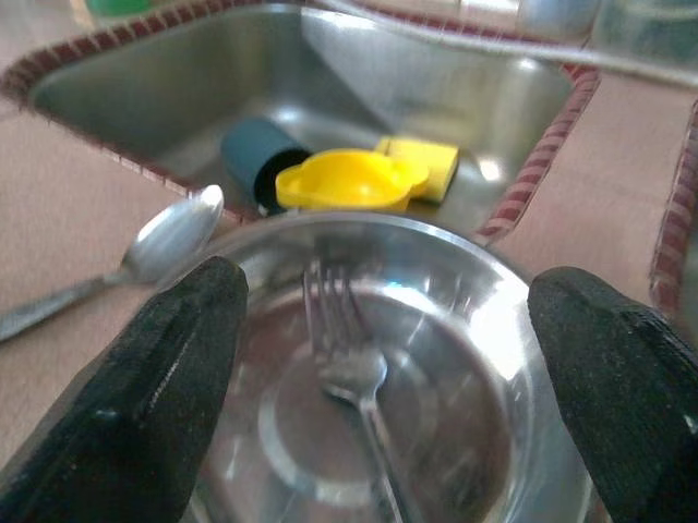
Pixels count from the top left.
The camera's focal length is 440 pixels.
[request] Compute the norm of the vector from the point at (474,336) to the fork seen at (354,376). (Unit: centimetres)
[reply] 4.6 centimetres
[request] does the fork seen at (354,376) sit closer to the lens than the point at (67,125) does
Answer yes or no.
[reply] yes
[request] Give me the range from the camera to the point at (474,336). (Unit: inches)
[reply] 6.2 inches
